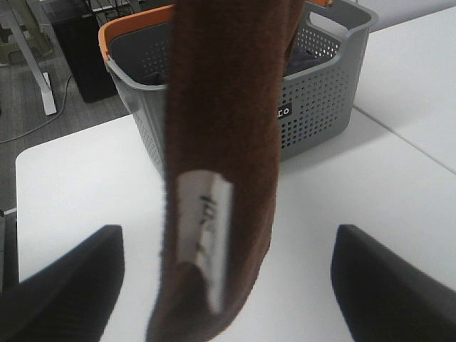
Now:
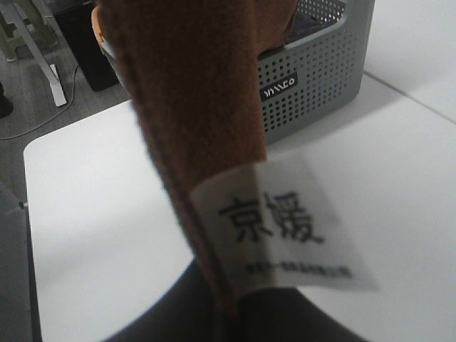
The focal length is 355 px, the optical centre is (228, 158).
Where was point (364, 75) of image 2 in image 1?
[353, 110]
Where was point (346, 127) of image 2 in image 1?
[335, 157]
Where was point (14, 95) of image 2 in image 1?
[3, 100]
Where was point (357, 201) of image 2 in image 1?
hidden
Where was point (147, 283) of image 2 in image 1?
[133, 300]
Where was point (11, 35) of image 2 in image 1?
[6, 41]
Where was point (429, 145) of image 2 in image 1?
[412, 180]
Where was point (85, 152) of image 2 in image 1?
[78, 164]
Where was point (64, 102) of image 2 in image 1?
[54, 111]
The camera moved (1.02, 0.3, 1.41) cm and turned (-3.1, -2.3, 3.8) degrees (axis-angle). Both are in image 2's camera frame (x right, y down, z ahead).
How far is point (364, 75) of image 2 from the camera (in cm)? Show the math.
Match in image 1: (353, 110)
Lens distortion: small
With the camera's turn undone = (353, 110) rotated by (3.1, 2.3, -3.8) degrees = (366, 81)
Parallax in y = 81 − 75 = 6 px, too small to triangulate
Depth by eye ≈ 54.3 cm
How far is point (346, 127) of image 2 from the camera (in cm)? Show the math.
Match in image 1: (335, 157)
Lens distortion: small
With the camera's turn undone = (335, 157) rotated by (3.1, 2.3, -3.8) degrees = (350, 130)
Parallax in x = 350 − 346 = 4 px, too small to triangulate
Depth by eye ≈ 48.2 cm
